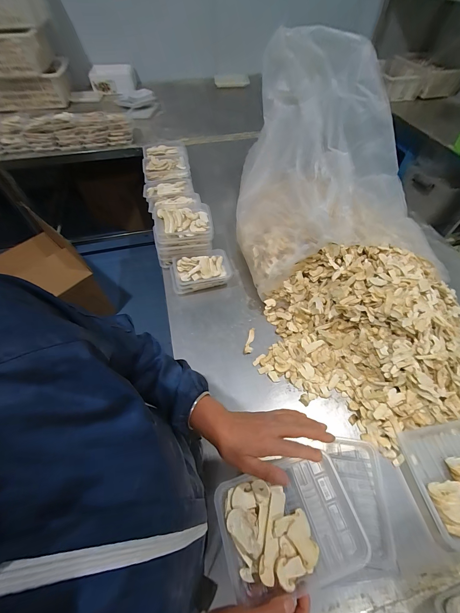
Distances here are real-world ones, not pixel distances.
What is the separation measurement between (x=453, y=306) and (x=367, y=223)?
353mm

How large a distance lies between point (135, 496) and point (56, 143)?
1727 mm

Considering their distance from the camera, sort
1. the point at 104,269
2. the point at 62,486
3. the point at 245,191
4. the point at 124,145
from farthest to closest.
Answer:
the point at 104,269 > the point at 124,145 > the point at 245,191 > the point at 62,486

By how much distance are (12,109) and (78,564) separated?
2.374 meters

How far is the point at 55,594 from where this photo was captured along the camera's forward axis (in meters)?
0.158

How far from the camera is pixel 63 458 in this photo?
18.6 centimetres

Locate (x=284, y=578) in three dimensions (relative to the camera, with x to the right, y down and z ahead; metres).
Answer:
(0.067, 0.334, 0.319)

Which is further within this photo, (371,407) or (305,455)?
(371,407)

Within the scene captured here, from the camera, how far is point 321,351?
71.9 centimetres

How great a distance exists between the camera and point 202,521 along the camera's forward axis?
0.923 ft

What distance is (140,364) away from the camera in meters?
0.406

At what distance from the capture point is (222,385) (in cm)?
70.8

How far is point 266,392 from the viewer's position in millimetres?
689

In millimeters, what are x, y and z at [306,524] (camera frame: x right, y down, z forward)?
(104, 295, 352)

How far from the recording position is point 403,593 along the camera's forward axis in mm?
475

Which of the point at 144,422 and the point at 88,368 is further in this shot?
the point at 144,422

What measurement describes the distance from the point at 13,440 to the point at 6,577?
7.0cm

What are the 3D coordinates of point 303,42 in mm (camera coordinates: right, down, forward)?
(229, -822, 811)

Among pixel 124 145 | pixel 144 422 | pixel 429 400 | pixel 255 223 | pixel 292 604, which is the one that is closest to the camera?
pixel 144 422

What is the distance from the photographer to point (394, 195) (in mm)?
953

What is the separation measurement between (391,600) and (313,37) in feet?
4.554

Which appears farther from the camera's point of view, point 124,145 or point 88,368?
point 124,145

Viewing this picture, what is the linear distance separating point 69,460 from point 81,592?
7.8 cm
